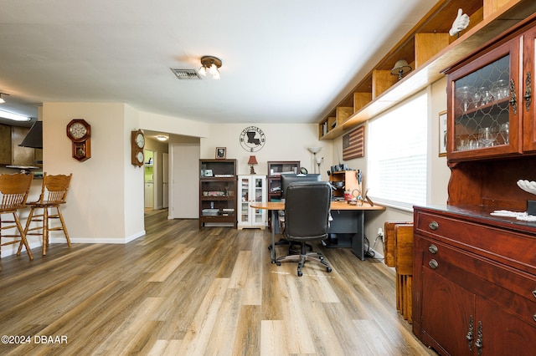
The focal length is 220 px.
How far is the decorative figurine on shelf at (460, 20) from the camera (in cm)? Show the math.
Edges: (462, 9), (450, 36)
Real span ≈ 18.6 cm
Span in the image = sqrt((462 - 450)^2 + (36 - 9)^2) = 30 px
Depth = focal length * real span / span in the image = 220 * 18.6 / 30 = 136.4 cm
